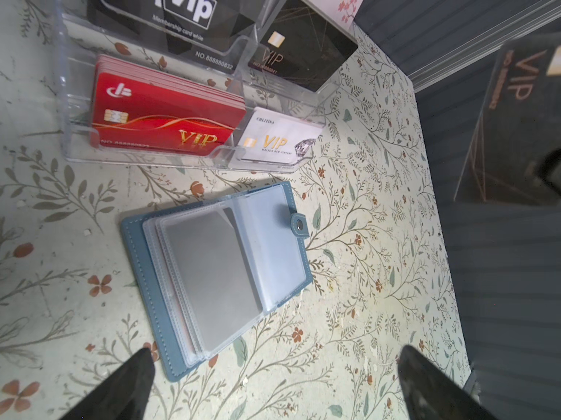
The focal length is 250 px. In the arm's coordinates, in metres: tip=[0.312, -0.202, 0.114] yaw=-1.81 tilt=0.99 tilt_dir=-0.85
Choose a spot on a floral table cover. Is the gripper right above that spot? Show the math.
Floral table cover: pixel (36, 319)
Going straight down, the gripper lands at: (177, 336)
Offset right in the picture ≈ -0.071 m
Offset up in the picture ≈ 0.013 m
Picture right, in the arm's axes = (cos(yaw), sin(yaw)) = (cos(-1.81), sin(-1.81)) = (-0.237, -0.972)
Picture up, in the arm's axes = (-sin(yaw), cos(yaw)) = (0.972, -0.237)
Move = offset right × picture right + offset up × picture up = -0.071 × (-0.237, -0.972) + 0.013 × (0.972, -0.237) = (0.029, 0.066) m
Goal = tip + move = (0.312, -0.202) + (0.029, 0.066) = (0.341, -0.136) m
Length of the move = √(0.029² + 0.066²) = 0.072 m
Lined up (within 0.02 m)? 0.072 ≥ 0.02, so no
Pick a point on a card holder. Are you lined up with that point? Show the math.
Card holder: pixel (219, 259)
Going straight down, the gripper lands at: (177, 336)
Offset right in the picture ≈ 0.022 m
Offset up in the picture ≈ 0.048 m
Picture right, in the arm's axes = (cos(yaw), sin(yaw)) = (cos(-1.81), sin(-1.81)) = (-0.237, -0.972)
Picture up, in the arm's axes = (-sin(yaw), cos(yaw)) = (0.972, -0.237)
Move = offset right × picture right + offset up × picture up = 0.022 × (-0.237, -0.972) + 0.048 × (0.972, -0.237) = (0.041, -0.033) m
Goal = tip + move = (0.312, -0.202) + (0.041, -0.033) = (0.353, -0.235) m
Length of the move = √(0.041² + (-0.033)²) = 0.053 m
Lined up (within 0.02 m)? 0.053 ≥ 0.02, so no
